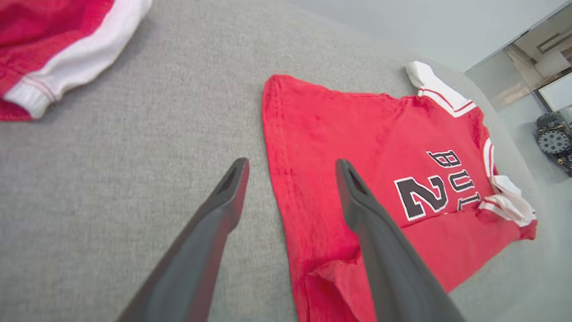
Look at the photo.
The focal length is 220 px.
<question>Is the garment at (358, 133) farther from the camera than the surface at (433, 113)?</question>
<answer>no</answer>
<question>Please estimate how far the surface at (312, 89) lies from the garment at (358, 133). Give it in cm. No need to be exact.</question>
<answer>~7 cm</answer>
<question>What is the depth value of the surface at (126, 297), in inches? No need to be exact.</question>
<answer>~5 in</answer>
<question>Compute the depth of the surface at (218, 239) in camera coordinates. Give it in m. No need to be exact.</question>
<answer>~0.07 m</answer>
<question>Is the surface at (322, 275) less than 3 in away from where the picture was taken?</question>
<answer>no</answer>
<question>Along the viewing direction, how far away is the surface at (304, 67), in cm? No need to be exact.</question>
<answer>~25 cm</answer>
